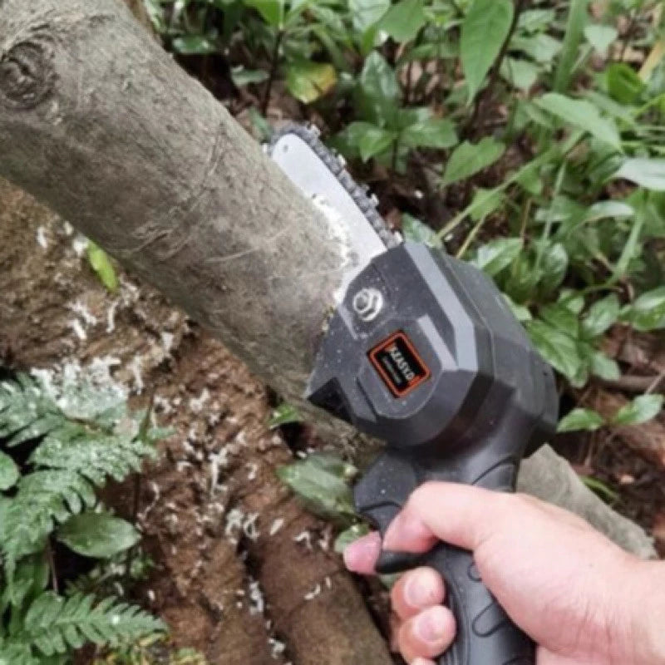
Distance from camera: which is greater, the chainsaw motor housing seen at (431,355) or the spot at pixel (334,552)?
the spot at pixel (334,552)

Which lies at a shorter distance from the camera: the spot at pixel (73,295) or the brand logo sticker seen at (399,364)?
the brand logo sticker seen at (399,364)

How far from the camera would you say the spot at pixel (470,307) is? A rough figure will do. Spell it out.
eighty centimetres

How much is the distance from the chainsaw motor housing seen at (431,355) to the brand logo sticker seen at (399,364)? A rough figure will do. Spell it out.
two centimetres

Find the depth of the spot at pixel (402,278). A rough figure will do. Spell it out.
eighty-one centimetres

